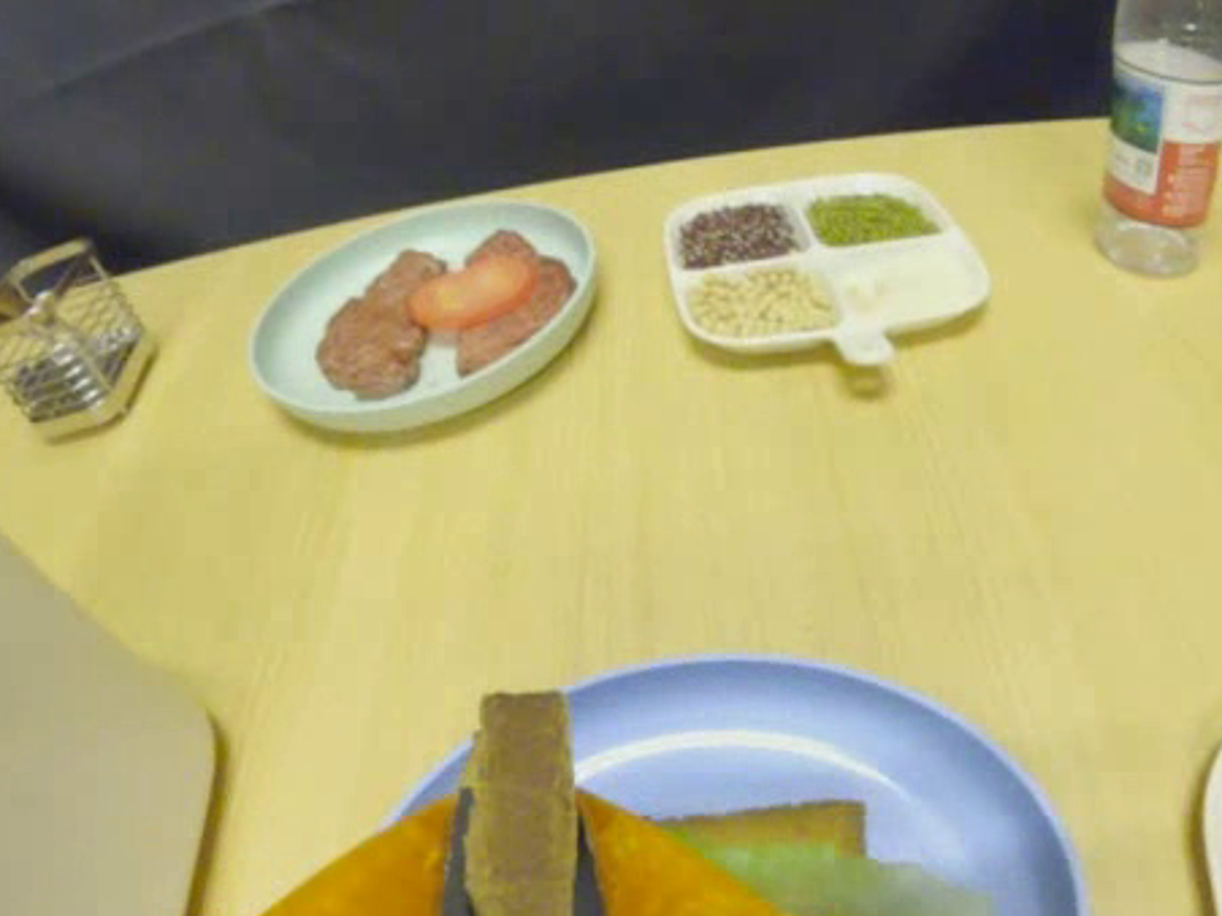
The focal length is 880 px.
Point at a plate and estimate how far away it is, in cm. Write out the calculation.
Location: (440, 231)
Opposite edges: (254, 374), (594, 261)
Span in pixels = sqrt((594 - 254)^2 + (374 - 261)^2) = 358 px
Real span ≈ 20.6 cm
Distance = focal length * real span / span in pixels = 880 * 20.6 / 358 = 50.6 cm
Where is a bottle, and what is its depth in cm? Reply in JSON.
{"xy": [1174, 1], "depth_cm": 28.5}
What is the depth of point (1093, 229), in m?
0.440
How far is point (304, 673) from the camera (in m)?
0.323
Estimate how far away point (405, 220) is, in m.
0.551
